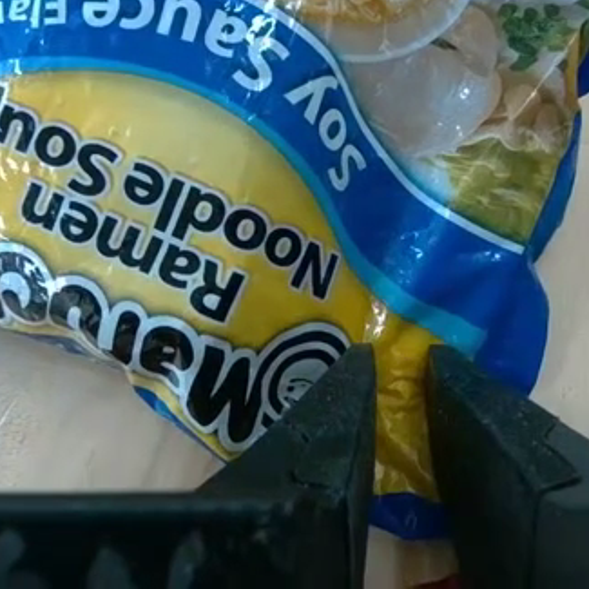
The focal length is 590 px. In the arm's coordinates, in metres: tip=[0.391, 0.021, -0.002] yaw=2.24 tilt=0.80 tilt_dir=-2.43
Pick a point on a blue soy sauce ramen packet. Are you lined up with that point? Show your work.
Blue soy sauce ramen packet: pixel (252, 209)
Going straight down, the gripper lands at: (402, 370)
Error right in the picture ≈ -0.023 m
Error up in the picture ≈ 0.016 m
Picture right, in the arm's axes = (cos(yaw), sin(yaw)) = (cos(2.24), sin(2.24)) = (-0.620, 0.784)
Picture up, in the arm's axes = (-sin(yaw), cos(yaw)) = (-0.784, -0.620)
Move = error right × picture right + error up × picture up = -0.023 × (-0.620, 0.784) + 0.016 × (-0.784, -0.620) = (0.002, -0.028) m
Goal = tip + move = (0.391, 0.021) + (0.002, -0.028) = (0.393, -0.007) m
Distance to move = √(0.002² + (-0.028)²) = 0.028 m
Lined up (within 0.02 m)? 0.028 ≥ 0.02, so no
